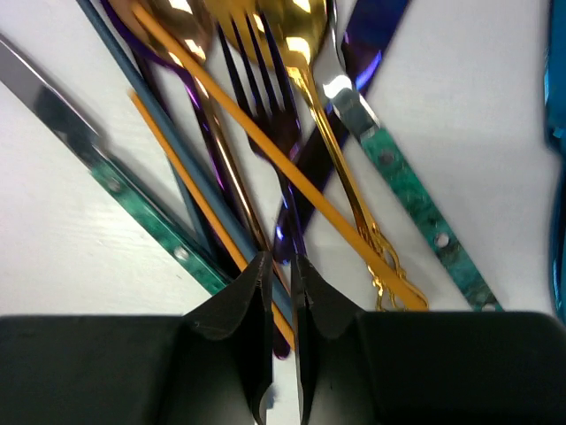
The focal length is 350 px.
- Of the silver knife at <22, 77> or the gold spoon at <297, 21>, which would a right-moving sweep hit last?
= the gold spoon
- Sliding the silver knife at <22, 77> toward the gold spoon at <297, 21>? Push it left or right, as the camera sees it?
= right
